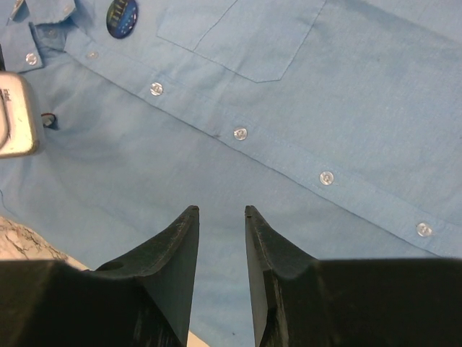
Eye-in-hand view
Operator check: the small round dark blue pin at pixel (123, 12) left or right of TCP?
left
Is the buttoned cuff at pixel (22, 56) to the gripper's left or to its right?
left
How far forward of the tool tip is the small round dark blue pin at pixel (123, 12), along the tool axis (m)? Number only.
0.223
If the gripper moves 0.32m in the direction it points, is it still short of the buttoned cuff at pixel (22, 56), or not? True or false?
False.
